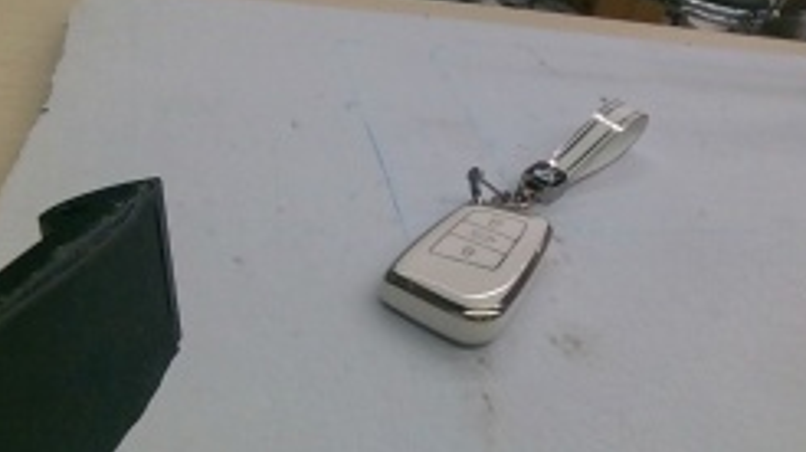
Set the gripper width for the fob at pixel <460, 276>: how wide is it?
approx. 1.5 in
